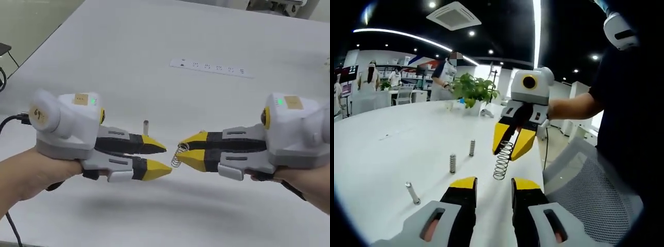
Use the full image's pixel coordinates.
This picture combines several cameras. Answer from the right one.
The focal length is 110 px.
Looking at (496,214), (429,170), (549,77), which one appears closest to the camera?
(496,214)

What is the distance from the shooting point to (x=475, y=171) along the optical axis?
0.27 meters

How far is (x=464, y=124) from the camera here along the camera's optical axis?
61.2cm

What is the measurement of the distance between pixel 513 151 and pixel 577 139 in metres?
0.27

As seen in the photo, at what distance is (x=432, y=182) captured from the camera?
0.632 feet

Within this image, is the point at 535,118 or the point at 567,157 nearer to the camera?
the point at 535,118

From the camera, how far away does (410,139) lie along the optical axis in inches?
12.37

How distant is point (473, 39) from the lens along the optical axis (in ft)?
9.82

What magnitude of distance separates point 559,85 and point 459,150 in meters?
5.63

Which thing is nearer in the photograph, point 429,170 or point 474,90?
point 429,170

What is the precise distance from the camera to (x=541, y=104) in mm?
197

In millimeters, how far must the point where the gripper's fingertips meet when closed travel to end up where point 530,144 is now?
57

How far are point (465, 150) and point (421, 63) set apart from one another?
5721mm

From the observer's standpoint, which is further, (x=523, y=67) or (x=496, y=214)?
(x=523, y=67)

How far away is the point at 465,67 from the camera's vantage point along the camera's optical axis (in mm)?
5102

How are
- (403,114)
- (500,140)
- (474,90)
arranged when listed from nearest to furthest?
1. (500,140)
2. (403,114)
3. (474,90)

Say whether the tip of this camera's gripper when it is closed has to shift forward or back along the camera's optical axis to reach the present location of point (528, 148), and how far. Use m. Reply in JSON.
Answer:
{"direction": "forward", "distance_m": 0.021}

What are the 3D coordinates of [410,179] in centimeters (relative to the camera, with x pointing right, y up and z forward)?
(-19.9, -12.0, 17.1)

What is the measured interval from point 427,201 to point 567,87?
602.3 cm

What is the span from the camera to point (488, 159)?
1.117 feet

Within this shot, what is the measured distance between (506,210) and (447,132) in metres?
0.41

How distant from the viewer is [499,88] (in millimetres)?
5101

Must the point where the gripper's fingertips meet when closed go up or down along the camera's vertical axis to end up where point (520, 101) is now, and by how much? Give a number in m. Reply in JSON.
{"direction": "up", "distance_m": 0.111}

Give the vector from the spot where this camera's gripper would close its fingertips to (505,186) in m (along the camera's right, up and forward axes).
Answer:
(0.019, -0.086, 0.126)

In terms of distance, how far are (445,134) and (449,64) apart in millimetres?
1254

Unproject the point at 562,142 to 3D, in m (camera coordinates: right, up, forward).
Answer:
(2.268, -0.526, 3.244)

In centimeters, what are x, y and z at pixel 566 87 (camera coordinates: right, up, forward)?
(348.5, 202.8, 439.4)
